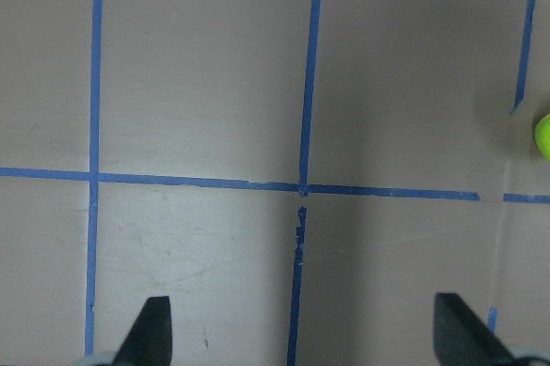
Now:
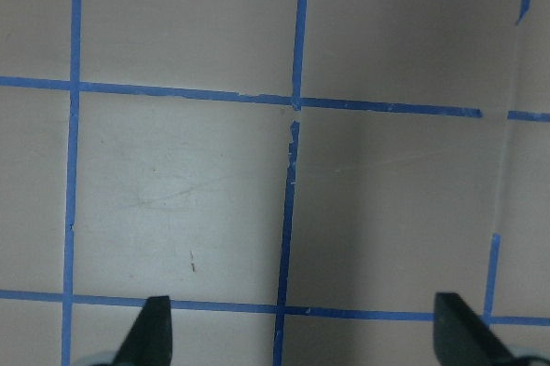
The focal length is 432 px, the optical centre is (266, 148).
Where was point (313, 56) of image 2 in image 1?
[319, 146]
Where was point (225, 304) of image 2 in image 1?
out of view
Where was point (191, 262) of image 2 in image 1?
[205, 338]
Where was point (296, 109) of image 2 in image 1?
[303, 195]
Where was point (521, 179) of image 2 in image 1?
[516, 257]
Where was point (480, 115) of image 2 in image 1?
[477, 198]
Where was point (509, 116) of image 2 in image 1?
[504, 199]
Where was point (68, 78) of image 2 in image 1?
[87, 170]
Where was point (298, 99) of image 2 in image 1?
[305, 186]
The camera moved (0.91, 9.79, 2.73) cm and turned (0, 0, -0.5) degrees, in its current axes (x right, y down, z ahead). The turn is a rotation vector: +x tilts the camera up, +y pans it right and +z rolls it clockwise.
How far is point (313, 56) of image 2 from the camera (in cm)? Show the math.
In image 1: (319, 146)
Lens distortion: small
Without the rotation = (319, 146) rotated by (0, 0, 0.5) degrees = (319, 146)
Parallax in y = 146 - 56 = 90 px
Pixels from centre = 146 - 148 = -2 px
Depth = (focal length * move down - pixels from centre * move ahead) / parallax = (432 * 9.79 - (-2) * 2.73) / 90 = (4229.28 - (-5.46)) / 90 = 4234.74 / 90 = 47.1 cm
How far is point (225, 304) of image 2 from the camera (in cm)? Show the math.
In image 1: out of view, so can't triangulate
Depth ≈ 49.2 cm
